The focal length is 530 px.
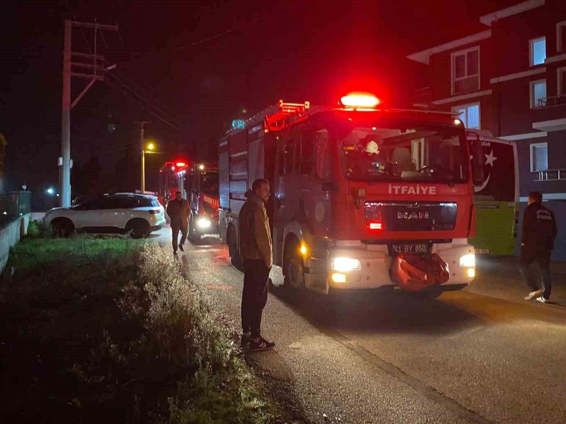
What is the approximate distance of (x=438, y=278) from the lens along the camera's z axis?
289 inches

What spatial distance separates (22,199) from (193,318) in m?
11.6

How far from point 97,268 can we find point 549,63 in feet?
61.3

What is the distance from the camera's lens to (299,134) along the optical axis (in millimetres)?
8260

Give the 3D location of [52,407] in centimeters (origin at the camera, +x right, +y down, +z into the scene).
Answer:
(-176, 149, 414)

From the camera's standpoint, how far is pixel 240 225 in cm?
621

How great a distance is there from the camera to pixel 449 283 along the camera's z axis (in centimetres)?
771

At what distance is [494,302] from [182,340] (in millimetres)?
5720

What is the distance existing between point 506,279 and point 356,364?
7740mm

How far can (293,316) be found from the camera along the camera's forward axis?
7695 mm

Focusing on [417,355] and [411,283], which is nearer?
[417,355]

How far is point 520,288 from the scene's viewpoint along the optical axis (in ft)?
34.5

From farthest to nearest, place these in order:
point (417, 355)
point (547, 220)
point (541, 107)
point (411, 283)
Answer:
point (541, 107), point (547, 220), point (411, 283), point (417, 355)

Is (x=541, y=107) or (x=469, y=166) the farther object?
(x=541, y=107)

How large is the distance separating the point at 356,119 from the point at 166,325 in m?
3.75

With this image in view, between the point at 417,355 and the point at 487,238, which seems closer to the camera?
the point at 417,355

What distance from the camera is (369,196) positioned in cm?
728

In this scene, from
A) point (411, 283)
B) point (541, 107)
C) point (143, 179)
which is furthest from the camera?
point (143, 179)

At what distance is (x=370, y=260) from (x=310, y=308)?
1519mm

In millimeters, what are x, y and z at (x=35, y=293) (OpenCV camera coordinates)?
(-3812, 1252, 8318)

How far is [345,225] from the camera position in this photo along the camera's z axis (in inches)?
284

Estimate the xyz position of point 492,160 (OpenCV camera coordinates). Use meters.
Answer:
(5.69, -1.41, 14.40)

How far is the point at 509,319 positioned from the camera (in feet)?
25.0
